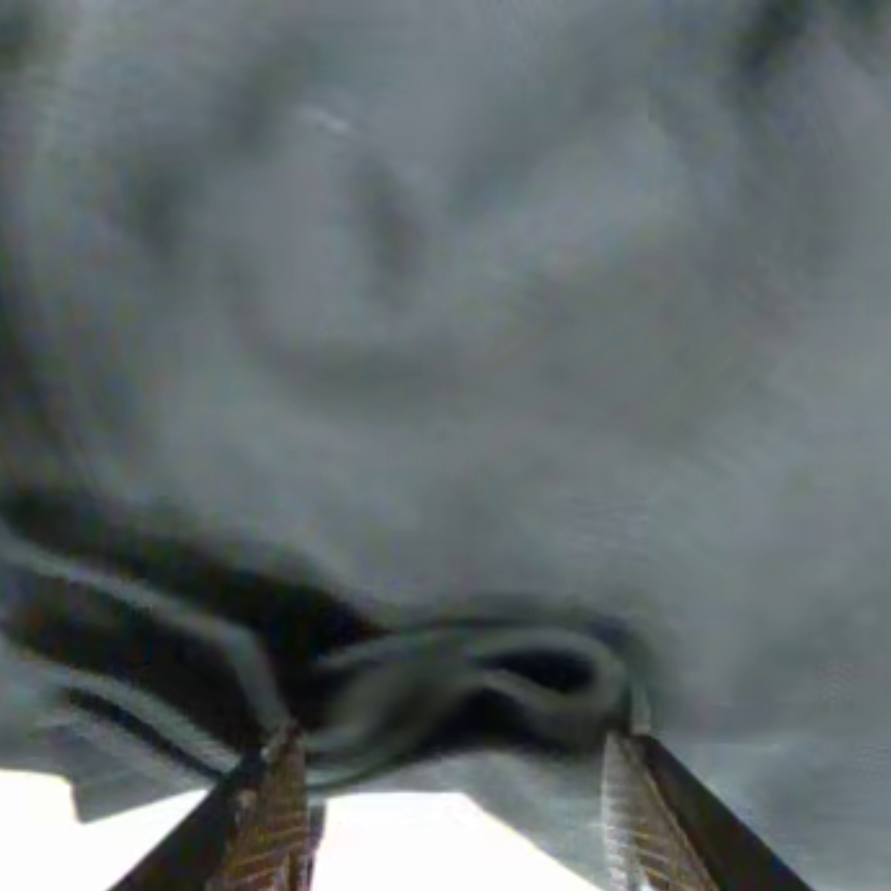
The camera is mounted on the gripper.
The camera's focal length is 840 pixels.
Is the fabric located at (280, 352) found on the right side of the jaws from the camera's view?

nope

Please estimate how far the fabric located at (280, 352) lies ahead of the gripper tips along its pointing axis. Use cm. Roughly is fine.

4cm

